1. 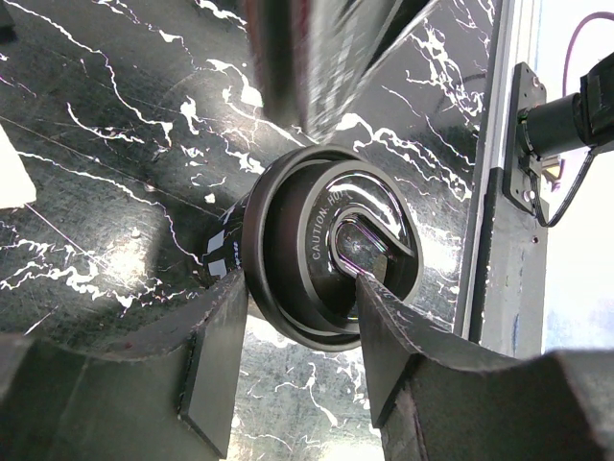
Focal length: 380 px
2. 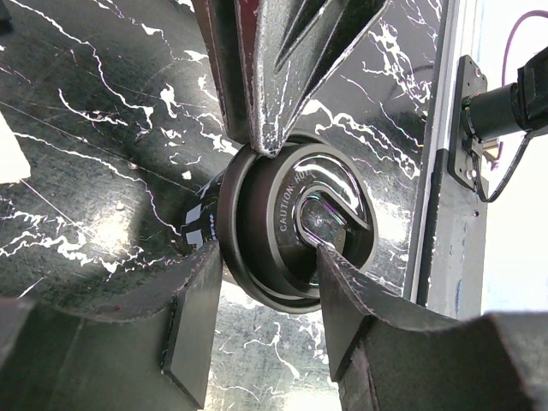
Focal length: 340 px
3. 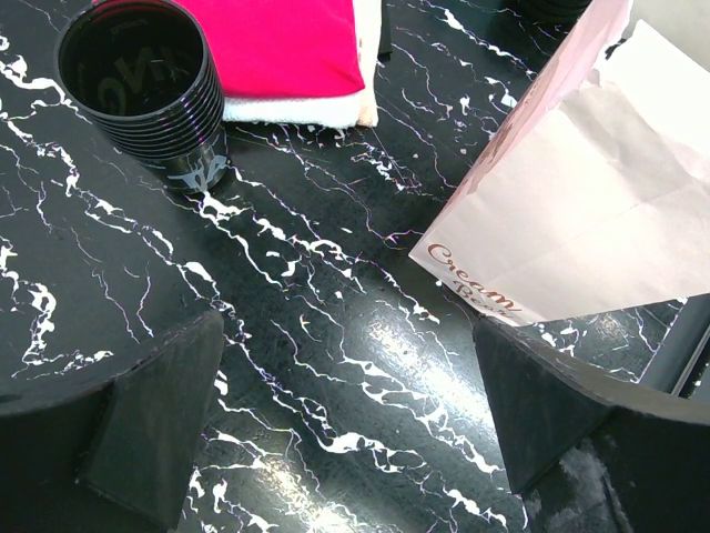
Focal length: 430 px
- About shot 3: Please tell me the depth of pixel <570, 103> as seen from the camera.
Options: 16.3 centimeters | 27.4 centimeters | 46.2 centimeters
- 16.3 centimeters
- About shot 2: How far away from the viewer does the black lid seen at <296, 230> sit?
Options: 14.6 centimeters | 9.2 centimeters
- 14.6 centimeters
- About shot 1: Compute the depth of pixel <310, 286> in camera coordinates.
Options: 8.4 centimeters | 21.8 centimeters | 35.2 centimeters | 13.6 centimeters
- 13.6 centimeters
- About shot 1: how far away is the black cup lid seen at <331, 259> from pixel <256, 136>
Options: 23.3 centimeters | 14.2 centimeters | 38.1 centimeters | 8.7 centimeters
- 14.2 centimeters
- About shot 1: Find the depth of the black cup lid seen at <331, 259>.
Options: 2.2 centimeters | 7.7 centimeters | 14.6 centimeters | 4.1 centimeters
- 14.6 centimeters
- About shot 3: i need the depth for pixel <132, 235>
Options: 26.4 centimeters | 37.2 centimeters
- 37.2 centimeters
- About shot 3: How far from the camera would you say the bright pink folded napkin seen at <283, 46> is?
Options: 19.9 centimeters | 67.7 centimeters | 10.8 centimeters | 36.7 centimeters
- 36.7 centimeters
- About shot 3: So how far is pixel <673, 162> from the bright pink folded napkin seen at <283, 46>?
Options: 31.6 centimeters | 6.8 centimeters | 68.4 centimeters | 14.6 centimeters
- 31.6 centimeters
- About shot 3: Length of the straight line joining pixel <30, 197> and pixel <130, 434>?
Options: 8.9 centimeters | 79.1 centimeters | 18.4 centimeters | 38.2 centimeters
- 38.2 centimeters
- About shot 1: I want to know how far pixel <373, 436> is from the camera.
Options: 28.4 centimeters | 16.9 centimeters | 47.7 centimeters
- 28.4 centimeters
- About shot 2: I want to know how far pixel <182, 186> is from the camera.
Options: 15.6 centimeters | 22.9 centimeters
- 22.9 centimeters
